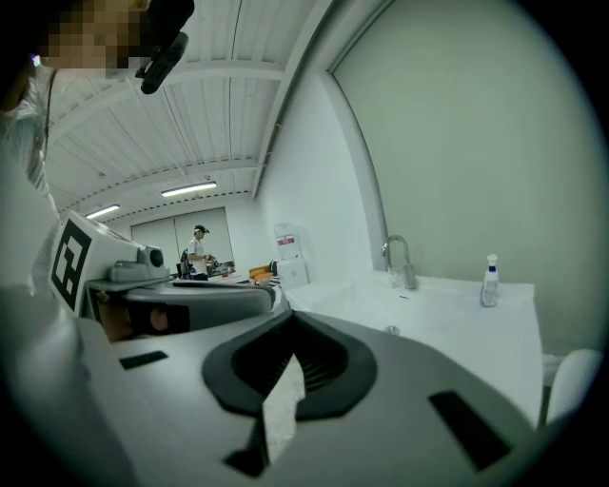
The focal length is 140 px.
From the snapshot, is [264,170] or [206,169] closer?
[206,169]

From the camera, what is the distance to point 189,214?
3.306 m

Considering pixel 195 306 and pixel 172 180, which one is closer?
pixel 195 306

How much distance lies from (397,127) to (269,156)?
7.455 ft

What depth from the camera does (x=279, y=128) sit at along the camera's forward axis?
5.715 feet

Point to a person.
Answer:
[197,250]

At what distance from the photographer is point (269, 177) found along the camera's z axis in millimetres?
2534

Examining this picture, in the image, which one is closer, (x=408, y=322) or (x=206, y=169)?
(x=408, y=322)

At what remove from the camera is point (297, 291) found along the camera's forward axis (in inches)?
32.84

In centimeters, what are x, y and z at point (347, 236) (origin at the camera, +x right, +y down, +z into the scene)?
(33.4, -5.3, 97.5)

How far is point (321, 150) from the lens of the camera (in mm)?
1045

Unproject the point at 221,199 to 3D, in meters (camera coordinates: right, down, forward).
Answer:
(-2.142, -1.220, 3.546)

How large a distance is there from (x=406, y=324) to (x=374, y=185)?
0.804m

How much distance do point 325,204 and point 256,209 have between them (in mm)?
3119

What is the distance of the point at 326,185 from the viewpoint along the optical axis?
1079 millimetres

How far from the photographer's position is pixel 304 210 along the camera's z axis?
59.96 inches

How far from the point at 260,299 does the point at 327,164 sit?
115.0 cm

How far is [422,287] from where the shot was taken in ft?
1.624
